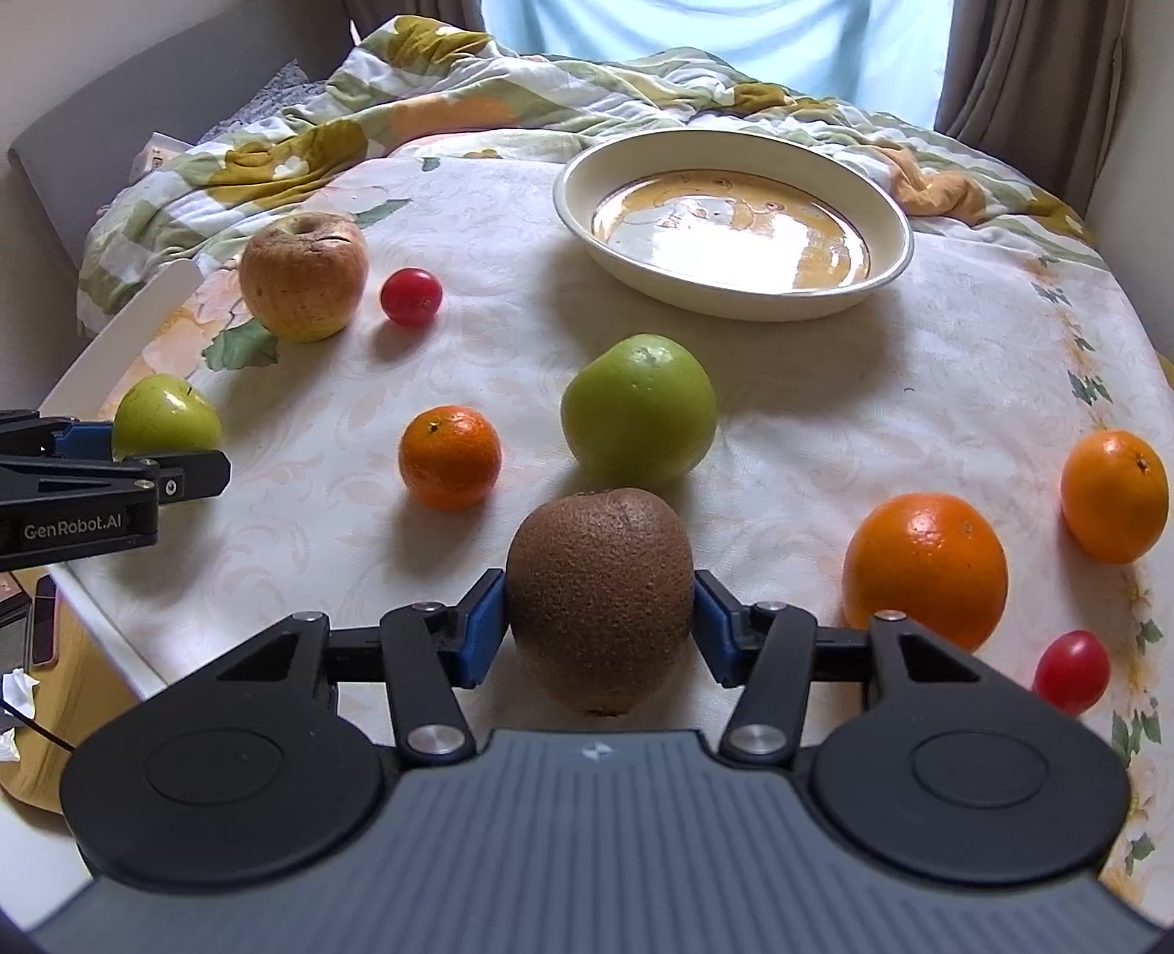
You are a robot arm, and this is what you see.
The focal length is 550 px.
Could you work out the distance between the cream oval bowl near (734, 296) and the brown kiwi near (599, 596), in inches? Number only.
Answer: 5.6
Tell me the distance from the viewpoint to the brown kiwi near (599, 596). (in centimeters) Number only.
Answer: 11.1
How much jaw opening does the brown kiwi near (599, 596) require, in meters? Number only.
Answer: 0.041
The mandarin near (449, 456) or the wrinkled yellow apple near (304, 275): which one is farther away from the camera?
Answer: wrinkled yellow apple
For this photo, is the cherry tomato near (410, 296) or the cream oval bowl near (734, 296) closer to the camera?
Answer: cream oval bowl
